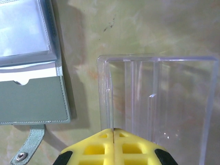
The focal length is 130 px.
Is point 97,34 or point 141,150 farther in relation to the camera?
point 97,34

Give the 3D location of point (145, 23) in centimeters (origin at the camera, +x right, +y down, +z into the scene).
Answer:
(3.4, -5.8, 13.1)

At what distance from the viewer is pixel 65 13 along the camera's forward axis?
0.14m

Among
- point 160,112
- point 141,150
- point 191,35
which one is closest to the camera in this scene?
point 141,150

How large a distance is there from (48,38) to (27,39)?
0.078ft

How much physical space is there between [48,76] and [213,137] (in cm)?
19.7

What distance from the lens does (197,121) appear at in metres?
0.14

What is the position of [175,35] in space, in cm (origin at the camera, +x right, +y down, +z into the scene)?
(6.3, -4.7, 13.0)

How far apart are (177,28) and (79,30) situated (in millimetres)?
98

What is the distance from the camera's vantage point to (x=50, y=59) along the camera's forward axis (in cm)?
14.5

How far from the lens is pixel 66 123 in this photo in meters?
0.17

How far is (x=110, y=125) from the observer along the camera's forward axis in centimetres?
16.0

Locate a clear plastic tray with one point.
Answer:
[165,99]

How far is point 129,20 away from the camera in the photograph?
133mm

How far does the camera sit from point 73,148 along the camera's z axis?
66mm

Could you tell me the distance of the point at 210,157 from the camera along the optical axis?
0.15 m

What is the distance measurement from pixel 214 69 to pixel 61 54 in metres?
0.16
